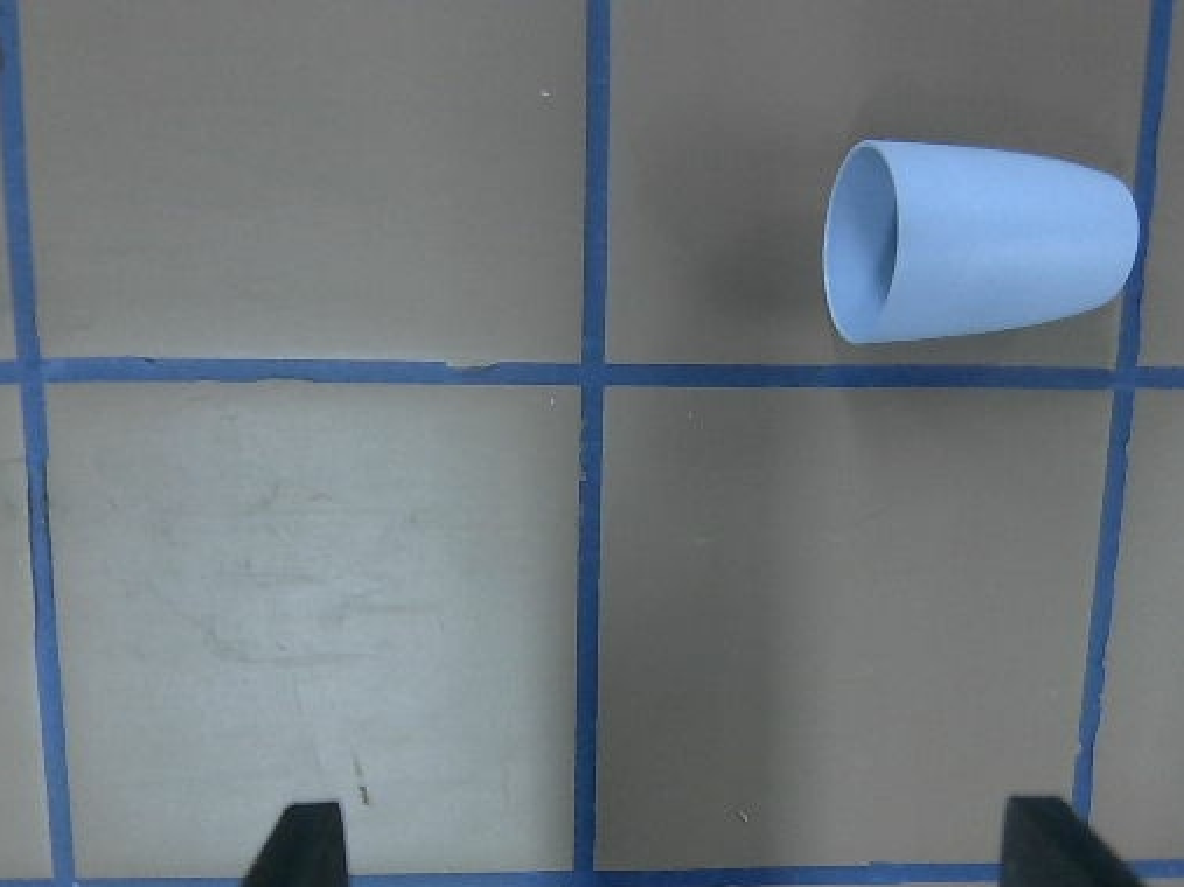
> How long does the pale blue-white cup measure from end to end? In m, please. Digits only.
0.119
> What would you say the width of the pale blue-white cup is? In m, please. Digits only.
0.068
> How far does the camera sit from the pale blue-white cup? In m, please. Digits only.
0.402
